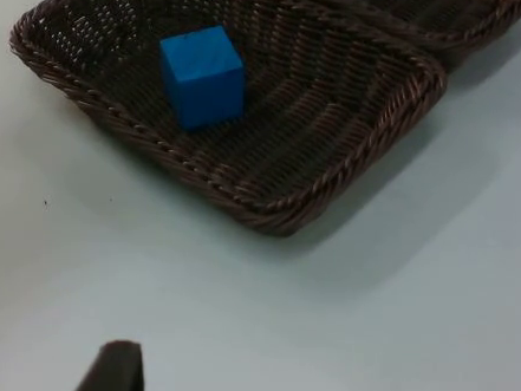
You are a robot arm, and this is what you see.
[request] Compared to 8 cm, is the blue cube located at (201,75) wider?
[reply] no
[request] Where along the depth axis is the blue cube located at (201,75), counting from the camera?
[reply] 507 mm
